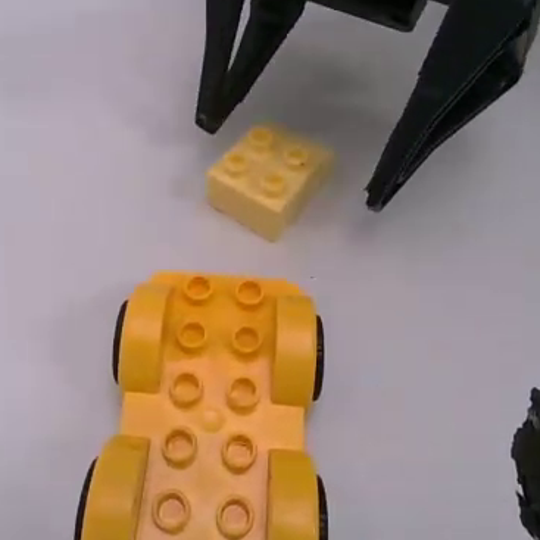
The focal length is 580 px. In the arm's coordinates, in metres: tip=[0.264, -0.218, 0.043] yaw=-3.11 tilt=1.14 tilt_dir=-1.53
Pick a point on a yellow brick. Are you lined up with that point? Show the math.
Yellow brick: at (268, 181)
Going straight down, the gripper lands at: (238, 518)
Error right in the picture: about 0.013 m
Error up in the picture: about 0.112 m
Picture right, in the arm's axes = (cos(yaw), sin(yaw)) = (cos(-3.11), sin(-3.11)) = (-1.000, -0.032)
Picture up, in the arm's axes = (-sin(yaw), cos(yaw)) = (0.032, -1.000)
Move = error right * picture right + error up * picture up = 0.013 * (-1.000, -0.032) + 0.112 * (0.032, -1.000) = (-0.009, -0.112) m
Target = tip + move = (0.264, -0.218) + (-0.009, -0.112) = (0.255, -0.330) m
Distance to move = sqrt((-0.009)^2 + (-0.112)^2) = 0.112 m
Lined up (within 0.02 m)? 0.112 >= 0.02, so no
